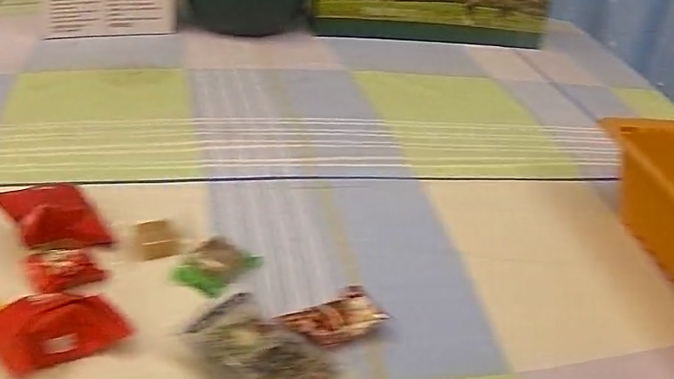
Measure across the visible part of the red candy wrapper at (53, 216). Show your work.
Actual size ≈ 3.5 cm
Edges: (51, 185), (55, 247)
Size in pixels = sqrt((55 - 51)^2 + (247 - 185)^2) = 62 px
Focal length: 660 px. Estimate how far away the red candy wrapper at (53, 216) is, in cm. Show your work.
Distance = focal length * actual size / size in pixels = 660 * 3.5 / 62 = 37.3 cm
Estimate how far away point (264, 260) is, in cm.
36.5
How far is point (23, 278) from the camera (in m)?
0.343
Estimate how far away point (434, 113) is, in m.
0.519
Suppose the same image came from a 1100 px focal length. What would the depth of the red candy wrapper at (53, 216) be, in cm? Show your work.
Distance = focal length * actual size / size in pixels = 1100 * 3.5 / 62 = 62.1 cm
